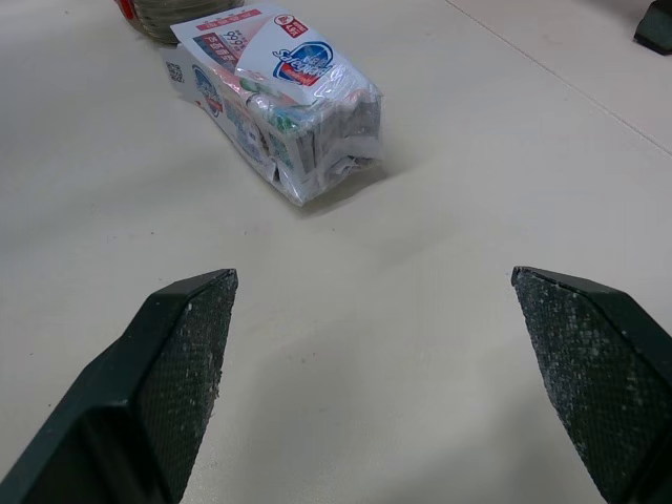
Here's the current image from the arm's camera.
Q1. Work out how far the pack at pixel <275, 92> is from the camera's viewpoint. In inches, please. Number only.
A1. 6.3

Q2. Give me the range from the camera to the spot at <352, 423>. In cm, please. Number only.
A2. 12.4

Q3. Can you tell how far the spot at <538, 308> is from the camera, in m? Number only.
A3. 0.091

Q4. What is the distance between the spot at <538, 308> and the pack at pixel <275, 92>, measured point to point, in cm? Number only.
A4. 12.4

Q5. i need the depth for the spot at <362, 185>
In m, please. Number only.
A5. 0.181

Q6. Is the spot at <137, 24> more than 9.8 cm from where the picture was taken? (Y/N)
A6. Y.

